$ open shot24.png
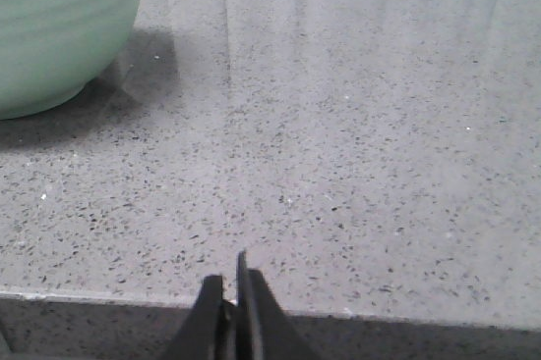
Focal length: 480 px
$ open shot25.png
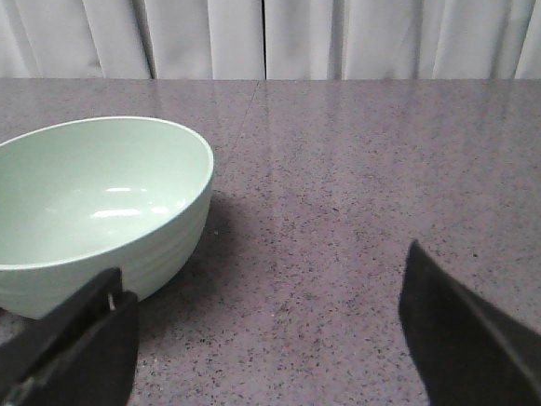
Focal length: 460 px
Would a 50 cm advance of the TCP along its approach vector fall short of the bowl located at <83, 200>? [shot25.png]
No
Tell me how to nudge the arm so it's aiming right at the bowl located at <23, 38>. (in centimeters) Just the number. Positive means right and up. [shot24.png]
[-10.0, 5.2]
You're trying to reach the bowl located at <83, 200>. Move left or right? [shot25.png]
left
